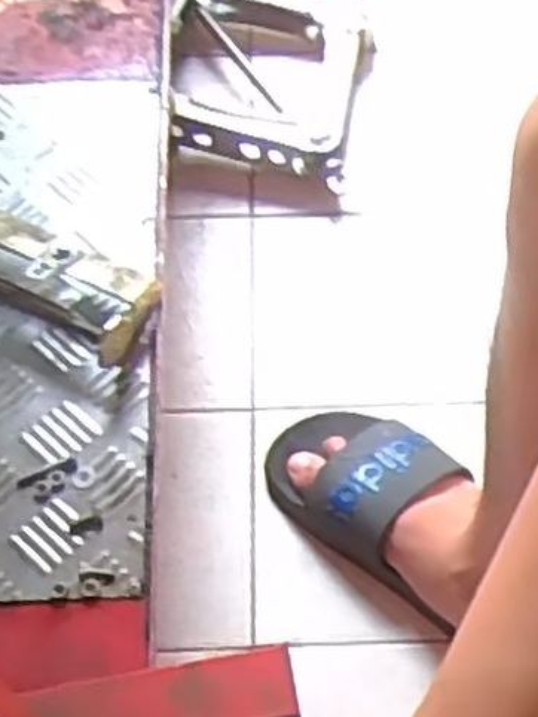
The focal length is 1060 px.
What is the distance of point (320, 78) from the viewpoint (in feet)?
3.267

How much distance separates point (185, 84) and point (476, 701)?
2.785 ft

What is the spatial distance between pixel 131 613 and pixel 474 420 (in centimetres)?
37.4

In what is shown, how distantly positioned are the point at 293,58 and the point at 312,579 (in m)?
0.507

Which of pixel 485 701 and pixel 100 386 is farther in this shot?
pixel 100 386

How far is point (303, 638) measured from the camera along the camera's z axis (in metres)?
0.753

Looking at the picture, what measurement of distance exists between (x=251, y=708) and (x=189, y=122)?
0.562 m

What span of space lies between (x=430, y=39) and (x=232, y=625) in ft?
2.181

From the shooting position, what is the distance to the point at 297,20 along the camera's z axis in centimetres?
102.8

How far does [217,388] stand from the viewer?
863mm

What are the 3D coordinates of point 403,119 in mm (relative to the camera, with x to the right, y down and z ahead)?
(130, -228, 1045)

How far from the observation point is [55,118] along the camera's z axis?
771mm

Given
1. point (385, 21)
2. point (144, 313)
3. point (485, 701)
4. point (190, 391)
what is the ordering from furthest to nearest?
point (385, 21) → point (190, 391) → point (144, 313) → point (485, 701)

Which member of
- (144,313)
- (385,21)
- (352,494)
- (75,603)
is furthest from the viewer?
(385,21)

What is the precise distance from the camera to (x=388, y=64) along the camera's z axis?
1.073 metres

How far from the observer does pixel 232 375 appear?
87.1 centimetres

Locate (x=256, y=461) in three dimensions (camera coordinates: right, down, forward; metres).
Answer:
(-0.010, 0.082, 0.833)

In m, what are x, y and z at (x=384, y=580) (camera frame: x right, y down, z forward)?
(0.083, 0.160, 0.748)

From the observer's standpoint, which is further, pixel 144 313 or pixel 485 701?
pixel 144 313

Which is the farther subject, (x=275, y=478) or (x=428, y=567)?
(x=275, y=478)

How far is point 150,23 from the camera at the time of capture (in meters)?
0.822

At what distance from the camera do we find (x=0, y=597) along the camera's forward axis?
59.4cm

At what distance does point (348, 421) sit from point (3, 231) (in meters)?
0.289
